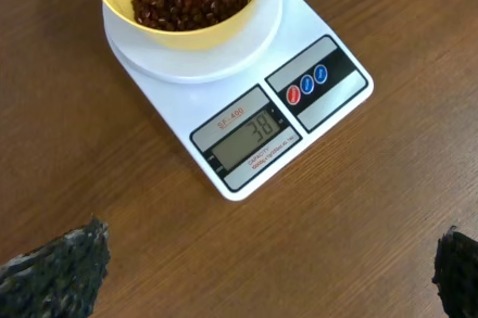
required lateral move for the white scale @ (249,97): left
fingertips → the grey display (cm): 18
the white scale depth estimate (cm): 28
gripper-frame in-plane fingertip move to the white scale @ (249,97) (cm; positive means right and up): -2, -3
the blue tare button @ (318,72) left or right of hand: right
